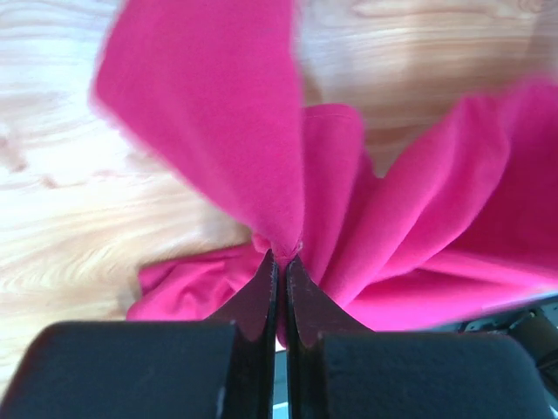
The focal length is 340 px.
Input: Give me the range from the camera to the point at 43,290.
Output: 284 mm
Input: The point at 119,55 is it farther from camera than the point at 119,144? Reply YES or NO.
Output: NO
Input: What depth does the camera see the point at 56,257 at?
Output: 269 mm
Input: How far is the point at 377,388 from where the picture was taken?
Output: 30 mm
